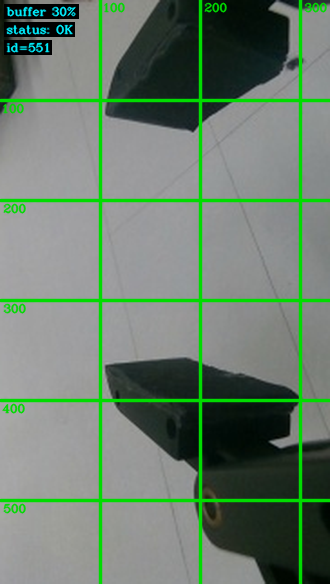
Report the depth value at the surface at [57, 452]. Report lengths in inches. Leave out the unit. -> 11.0
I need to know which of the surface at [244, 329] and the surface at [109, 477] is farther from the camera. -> surface at [109, 477]
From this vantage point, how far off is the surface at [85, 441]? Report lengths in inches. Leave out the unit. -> 10.0
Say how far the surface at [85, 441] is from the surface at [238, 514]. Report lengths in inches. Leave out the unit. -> 8.0
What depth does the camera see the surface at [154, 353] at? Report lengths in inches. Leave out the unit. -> 8.4
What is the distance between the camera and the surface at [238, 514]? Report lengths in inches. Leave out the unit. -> 2.7
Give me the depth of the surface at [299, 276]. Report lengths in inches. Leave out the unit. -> 6.1
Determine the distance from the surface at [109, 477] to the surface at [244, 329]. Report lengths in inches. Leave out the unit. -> 5.1
